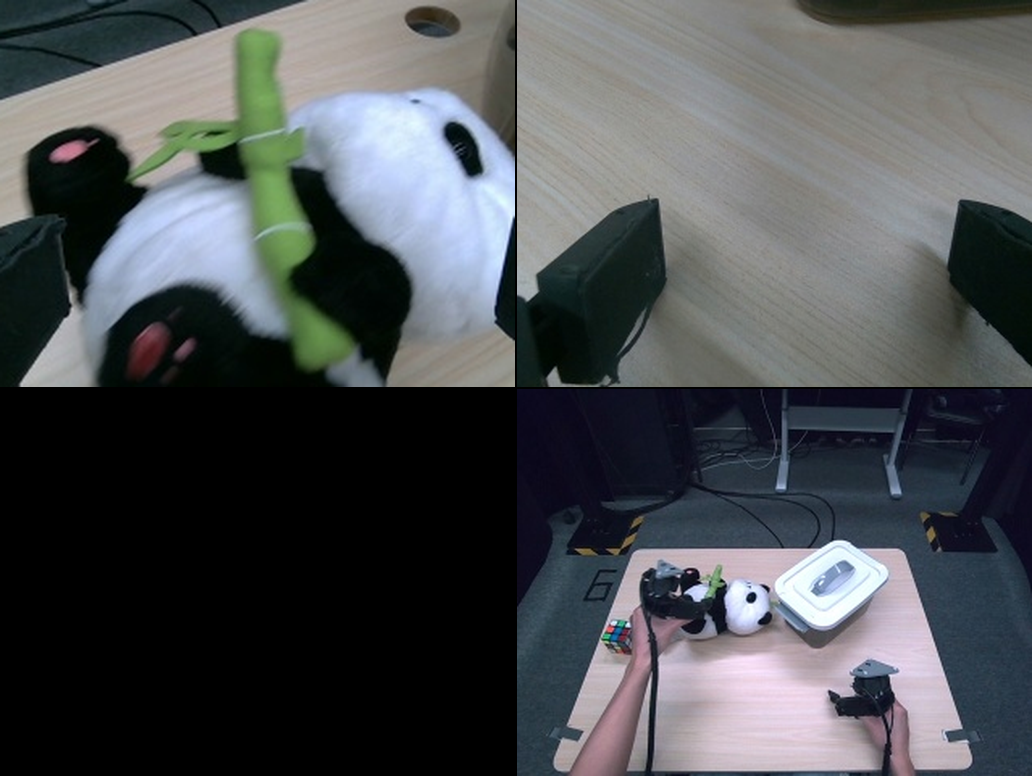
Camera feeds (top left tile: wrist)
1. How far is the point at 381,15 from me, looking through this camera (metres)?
0.423 metres
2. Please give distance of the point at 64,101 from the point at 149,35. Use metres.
1.206 metres
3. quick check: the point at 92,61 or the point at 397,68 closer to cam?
the point at 397,68
